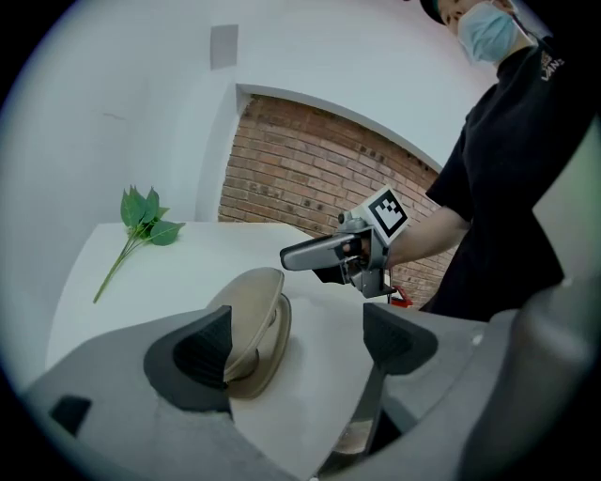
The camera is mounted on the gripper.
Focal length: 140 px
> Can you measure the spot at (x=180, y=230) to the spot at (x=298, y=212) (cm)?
approx. 58.7 centimetres
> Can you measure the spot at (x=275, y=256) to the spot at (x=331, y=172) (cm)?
approx. 59.8 centimetres
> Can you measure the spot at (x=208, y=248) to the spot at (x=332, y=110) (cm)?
approx. 83.2 centimetres
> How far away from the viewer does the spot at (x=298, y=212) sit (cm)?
approx. 80.7 centimetres
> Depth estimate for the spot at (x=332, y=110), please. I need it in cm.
approx. 57.2 centimetres
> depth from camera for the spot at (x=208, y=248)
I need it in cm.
approx. 32.3 centimetres
